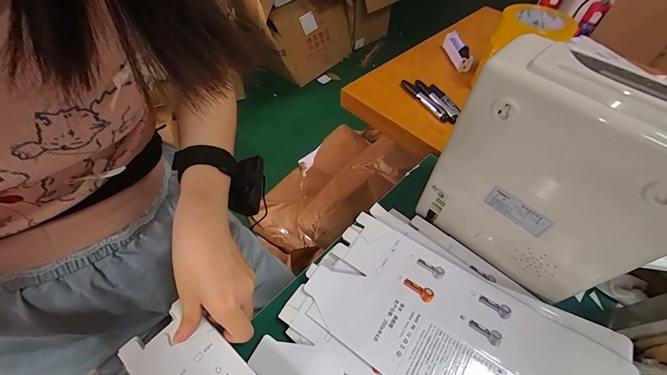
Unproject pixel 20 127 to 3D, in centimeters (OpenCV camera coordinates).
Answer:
(-18.0, -3.5, 16.8)

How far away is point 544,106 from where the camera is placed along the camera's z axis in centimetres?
21.8

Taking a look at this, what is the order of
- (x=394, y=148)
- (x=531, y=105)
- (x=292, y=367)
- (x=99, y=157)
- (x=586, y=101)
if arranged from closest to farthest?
(x=586, y=101), (x=531, y=105), (x=99, y=157), (x=292, y=367), (x=394, y=148)

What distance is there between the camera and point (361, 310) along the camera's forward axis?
0.306 meters

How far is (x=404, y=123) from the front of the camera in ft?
1.716

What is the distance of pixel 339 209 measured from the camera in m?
0.932

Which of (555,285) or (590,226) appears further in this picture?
(555,285)

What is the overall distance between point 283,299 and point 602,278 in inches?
12.52

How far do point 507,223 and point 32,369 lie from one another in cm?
54.1

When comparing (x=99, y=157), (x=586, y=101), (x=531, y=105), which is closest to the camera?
(x=586, y=101)

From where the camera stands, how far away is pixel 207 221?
0.269 metres

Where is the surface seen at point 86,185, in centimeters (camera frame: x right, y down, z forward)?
(-20.9, -0.1, 24.8)

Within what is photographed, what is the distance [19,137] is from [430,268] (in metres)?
0.353

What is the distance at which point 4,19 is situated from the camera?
0.122 meters

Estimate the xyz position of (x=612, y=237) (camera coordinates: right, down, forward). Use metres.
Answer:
(0.229, 0.041, 0.239)

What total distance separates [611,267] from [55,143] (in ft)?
1.430

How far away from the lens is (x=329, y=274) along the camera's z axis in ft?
1.076

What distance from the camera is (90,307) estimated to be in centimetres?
30.5

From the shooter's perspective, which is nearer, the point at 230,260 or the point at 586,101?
the point at 586,101

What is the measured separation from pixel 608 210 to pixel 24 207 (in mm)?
457

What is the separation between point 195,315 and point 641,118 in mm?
372

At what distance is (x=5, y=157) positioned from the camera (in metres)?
0.174
